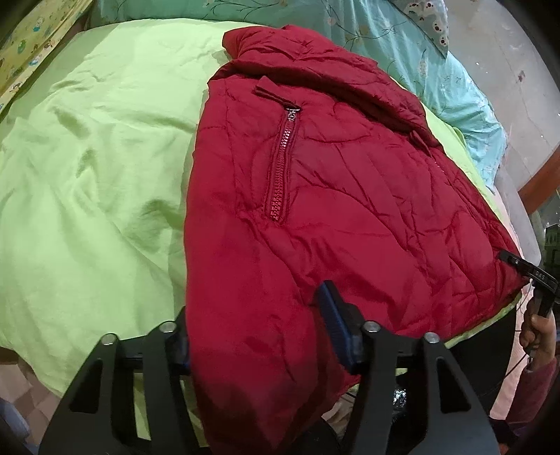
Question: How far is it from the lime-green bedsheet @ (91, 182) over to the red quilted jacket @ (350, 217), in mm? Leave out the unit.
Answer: 212

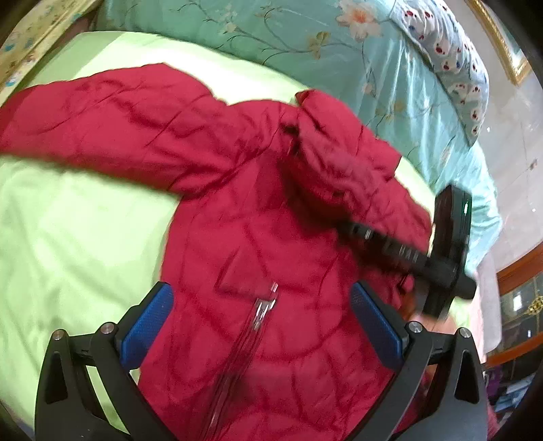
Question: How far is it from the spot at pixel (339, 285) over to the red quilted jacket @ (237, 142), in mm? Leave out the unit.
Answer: 189

